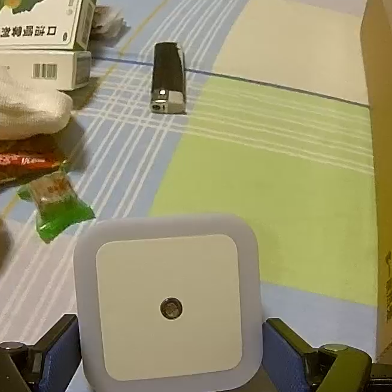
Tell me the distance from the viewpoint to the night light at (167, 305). around 5.1 inches
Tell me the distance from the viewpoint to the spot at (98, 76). around 13.1 inches
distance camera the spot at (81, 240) around 5.2 inches
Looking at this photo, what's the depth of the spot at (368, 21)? around 14.4 inches
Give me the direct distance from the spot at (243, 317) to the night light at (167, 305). around 0.9 inches
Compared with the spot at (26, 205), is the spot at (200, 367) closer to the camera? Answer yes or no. yes
